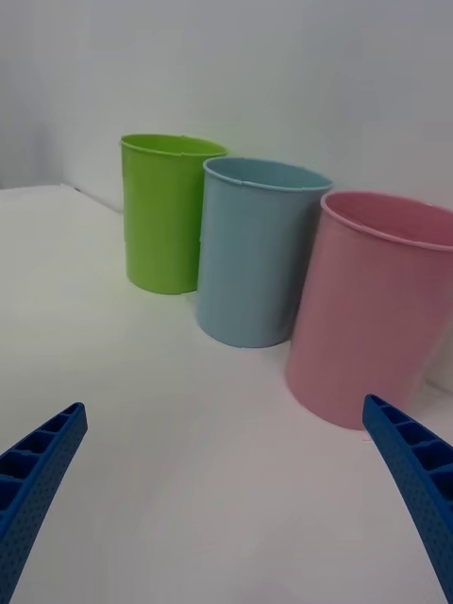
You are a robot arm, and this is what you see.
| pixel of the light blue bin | [256, 265] |
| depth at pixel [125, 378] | 17.2 in. |
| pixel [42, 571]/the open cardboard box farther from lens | Not visible. |
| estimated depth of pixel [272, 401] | 17.1 in. |
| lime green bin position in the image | [165, 218] |
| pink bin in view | Yep. |
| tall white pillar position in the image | Not in view. |
